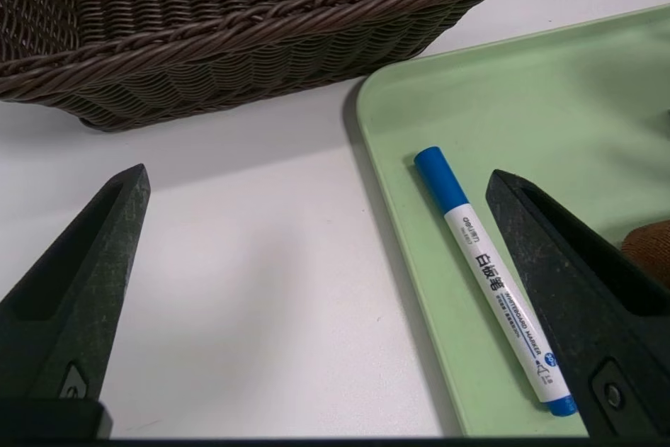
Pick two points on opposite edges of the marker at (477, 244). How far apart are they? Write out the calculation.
Actual size ≈ 14.5 cm
Edges: (427, 148), (568, 416)
Apparent size = √((568 − 427)² + (416 − 148)²) = 303 px
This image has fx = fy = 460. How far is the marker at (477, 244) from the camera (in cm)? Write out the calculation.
Depth = focal length × actual size / apparent size = 460 × 14.5 / 303 = 22.0 cm
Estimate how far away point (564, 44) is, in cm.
30.2
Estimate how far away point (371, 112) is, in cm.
29.0
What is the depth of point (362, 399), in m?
0.22
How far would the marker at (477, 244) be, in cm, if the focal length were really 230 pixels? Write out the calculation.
Depth = focal length × actual size / apparent size = 230 × 14.5 / 303 = 11.0 cm
